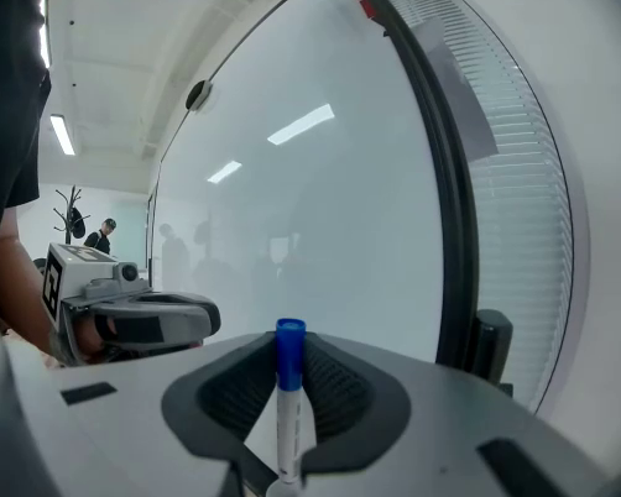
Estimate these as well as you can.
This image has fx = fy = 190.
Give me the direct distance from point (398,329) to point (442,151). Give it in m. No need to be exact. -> About 0.12 metres.
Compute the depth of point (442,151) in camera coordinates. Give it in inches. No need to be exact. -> About 4 inches.
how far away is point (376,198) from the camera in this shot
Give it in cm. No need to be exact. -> About 14 centimetres.
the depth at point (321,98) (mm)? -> About 167 millimetres.
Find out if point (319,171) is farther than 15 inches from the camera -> No.
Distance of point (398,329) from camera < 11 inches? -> Yes.
